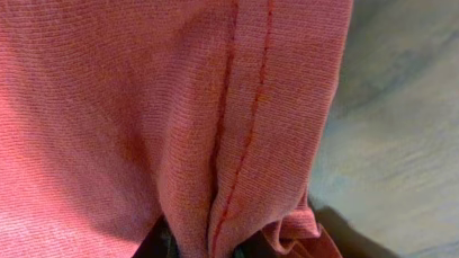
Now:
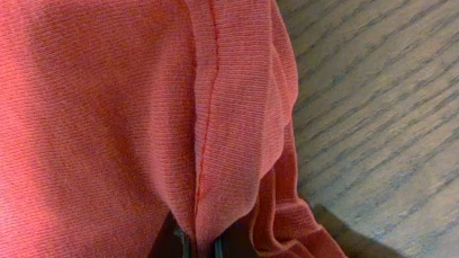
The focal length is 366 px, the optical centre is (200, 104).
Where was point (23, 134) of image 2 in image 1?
moved
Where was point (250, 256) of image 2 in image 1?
on the gripper
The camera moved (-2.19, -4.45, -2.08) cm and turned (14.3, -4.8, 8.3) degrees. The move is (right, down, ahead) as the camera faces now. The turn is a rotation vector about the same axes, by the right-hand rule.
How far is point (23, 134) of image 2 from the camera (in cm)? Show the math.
Match in image 1: it moved, so can't triangulate
Estimated depth ≈ 8.8 cm
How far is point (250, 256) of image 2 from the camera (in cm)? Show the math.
Match in image 1: it moves with the camera, so can't triangulate
Estimated depth ≈ 6.8 cm
